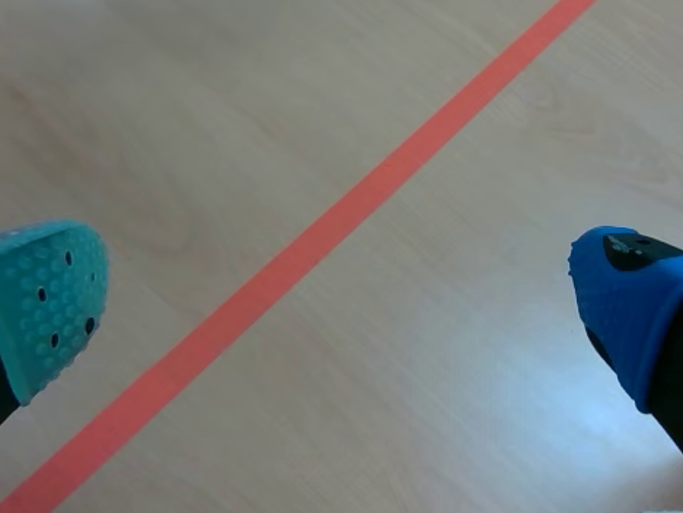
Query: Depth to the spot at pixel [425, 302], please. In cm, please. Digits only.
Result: 31.5
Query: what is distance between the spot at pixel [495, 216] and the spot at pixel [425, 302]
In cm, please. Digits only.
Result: 7.0
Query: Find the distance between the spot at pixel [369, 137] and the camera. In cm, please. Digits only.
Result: 36.2
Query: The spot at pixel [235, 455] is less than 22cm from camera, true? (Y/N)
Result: N
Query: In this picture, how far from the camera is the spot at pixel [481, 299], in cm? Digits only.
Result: 31.5
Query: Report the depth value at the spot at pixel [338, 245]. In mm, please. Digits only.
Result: 331
